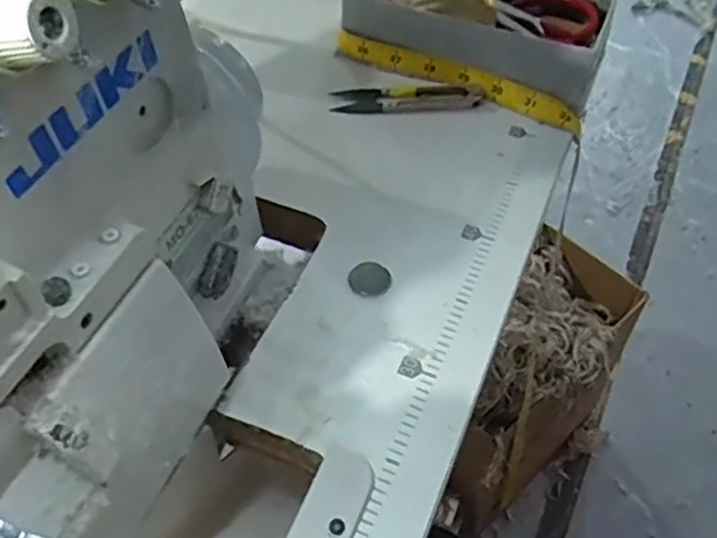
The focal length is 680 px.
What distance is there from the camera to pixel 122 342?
25.2cm

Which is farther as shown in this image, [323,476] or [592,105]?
[592,105]

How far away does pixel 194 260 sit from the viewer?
31.7 cm

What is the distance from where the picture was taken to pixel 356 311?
0.357m

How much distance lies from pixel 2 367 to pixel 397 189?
0.852ft

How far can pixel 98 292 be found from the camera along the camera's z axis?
0.782 feet

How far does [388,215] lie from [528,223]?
8.0cm

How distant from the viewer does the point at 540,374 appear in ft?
2.561

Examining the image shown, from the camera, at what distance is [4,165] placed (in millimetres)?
206

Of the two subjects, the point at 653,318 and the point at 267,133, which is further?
the point at 653,318

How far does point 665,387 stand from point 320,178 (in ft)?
3.189

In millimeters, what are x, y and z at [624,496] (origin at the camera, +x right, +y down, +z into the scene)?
(415, 355, 1060)

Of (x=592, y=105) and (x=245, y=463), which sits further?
(x=592, y=105)

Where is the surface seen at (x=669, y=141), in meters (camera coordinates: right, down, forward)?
(0.747, -0.306, 1.631)

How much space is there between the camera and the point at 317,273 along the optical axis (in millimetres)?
371

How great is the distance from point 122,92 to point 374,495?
0.193 metres

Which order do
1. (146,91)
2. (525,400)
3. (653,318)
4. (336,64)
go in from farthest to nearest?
(653,318) > (525,400) > (336,64) > (146,91)

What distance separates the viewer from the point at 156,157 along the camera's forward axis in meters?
0.273

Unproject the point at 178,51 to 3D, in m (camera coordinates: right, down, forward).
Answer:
(-0.071, -0.086, 0.268)

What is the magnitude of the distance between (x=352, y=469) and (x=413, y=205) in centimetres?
16.9

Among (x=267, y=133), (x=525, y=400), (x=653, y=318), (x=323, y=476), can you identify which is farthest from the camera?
(x=653, y=318)

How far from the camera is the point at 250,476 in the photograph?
378 mm

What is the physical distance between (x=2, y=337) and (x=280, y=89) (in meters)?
0.304
